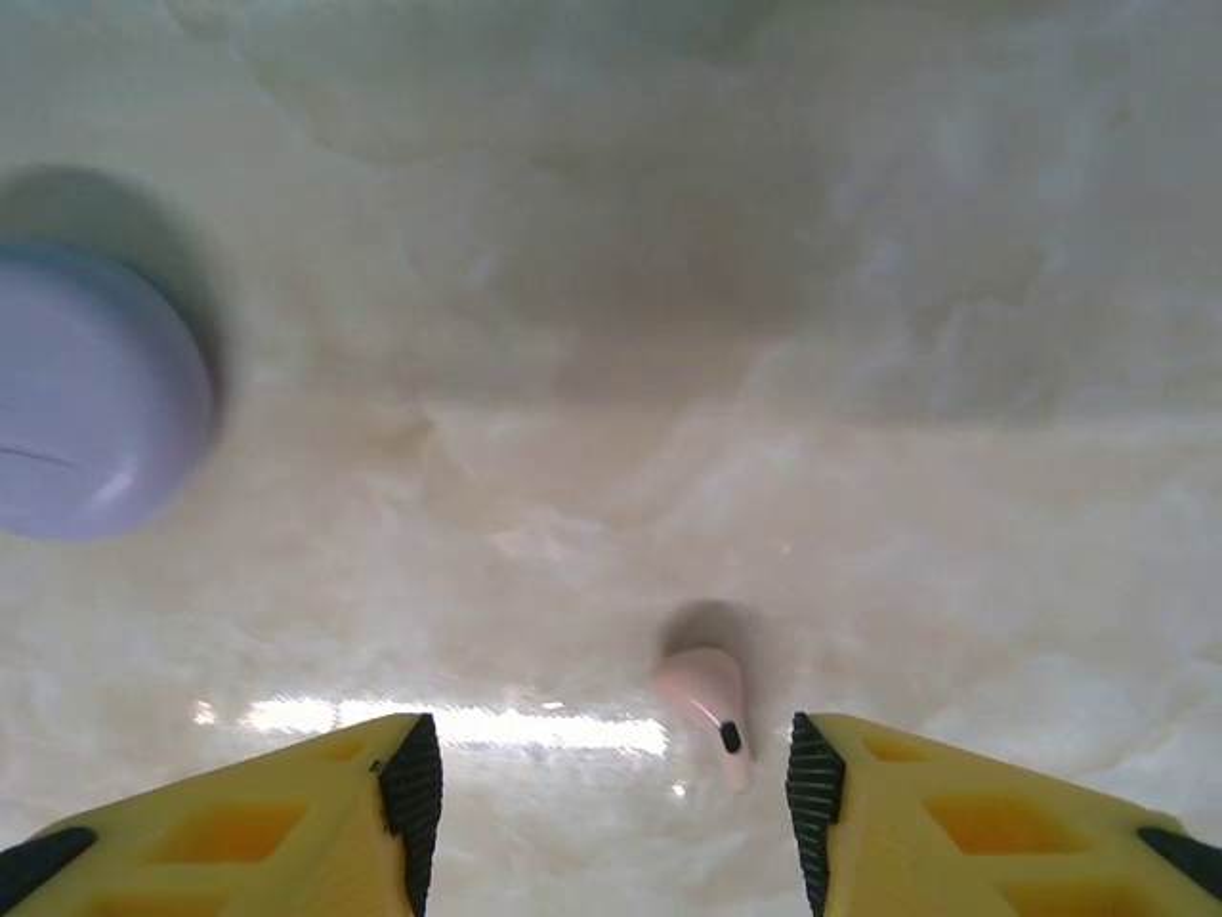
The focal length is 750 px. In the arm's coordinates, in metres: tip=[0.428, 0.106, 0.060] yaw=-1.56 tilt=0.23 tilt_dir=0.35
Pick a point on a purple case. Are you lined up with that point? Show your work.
Purple case: at (86, 390)
Spot straight below the gripper: (634, 595)
Offset right in the image ≈ -0.083 m
Offset up in the image ≈ 0.041 m
Image right, in the arm's axes = (cos(yaw), sin(yaw)) = (cos(-1.56), sin(-1.56)) = (0.011, -1.000)
Image up, in the arm's axes = (-sin(yaw), cos(yaw)) = (1.000, 0.011)
Move = offset right * image right + offset up * image up = -0.083 * (0.011, -1.000) + 0.041 * (1.000, 0.011) = (0.040, 0.083) m
New position = tip + move = (0.428, 0.106) + (0.040, 0.083) = (0.468, 0.189) m
Distance to move = sqrt(0.040^2 + 0.083^2) = 0.092 m
Lined up (within 0.02 m)? 0.092 >= 0.02, so no
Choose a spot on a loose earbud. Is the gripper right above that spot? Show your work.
Loose earbud: at (703, 692)
Spot straight below the gripper: (634, 595)
Offset right in the image ≈ 0.013 m
Offset up in the image ≈ -0.014 m
Image right, in the arm's axes = (cos(yaw), sin(yaw)) = (cos(-1.56), sin(-1.56)) = (0.011, -1.000)
Image up, in the arm's axes = (-sin(yaw), cos(yaw)) = (1.000, 0.011)
Move = offset right * image right + offset up * image up = 0.013 * (0.011, -1.000) + (-0.014) * (1.000, 0.011) = (-0.014, -0.013) m
New position = tip + move = (0.428, 0.106) + (-0.014, -0.013) = (0.414, 0.093) m
Distance to move = sqrt((-0.014)^2 + (-0.013)^2) = 0.019 m
Lined up (within 0.02 m)? 0.019 < 0.02, so yes
